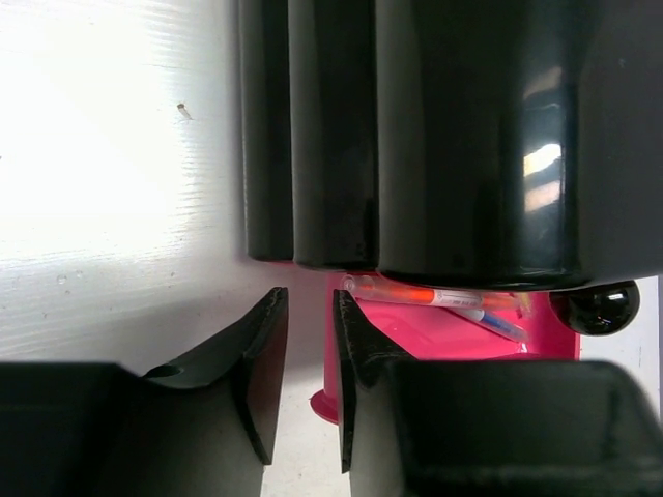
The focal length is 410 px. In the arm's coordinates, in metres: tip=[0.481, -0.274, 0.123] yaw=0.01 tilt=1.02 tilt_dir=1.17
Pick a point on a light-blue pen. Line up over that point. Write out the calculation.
Light-blue pen: pixel (500, 326)
Where the gripper would land: (219, 282)
Error right in the image ≈ 0.141 m
Error up in the image ≈ -0.026 m
Image right, in the arm's axes = (cos(yaw), sin(yaw)) = (cos(0.01), sin(0.01)) = (1.000, 0.010)
Image up, in the arm's axes = (-sin(yaw), cos(yaw)) = (-0.010, 1.000)
Move = error right × image right + error up × image up = 0.141 × (1.000, 0.010) + (-0.026) × (-0.010, 1.000) = (0.141, -0.025) m
New position = tip + move = (0.481, -0.274) + (0.141, -0.025) = (0.622, -0.299) m
Length of the move = √(0.141² + (-0.025)²) = 0.143 m
Lined up already (within 0.02 m)? 0.143 ≥ 0.02, so no
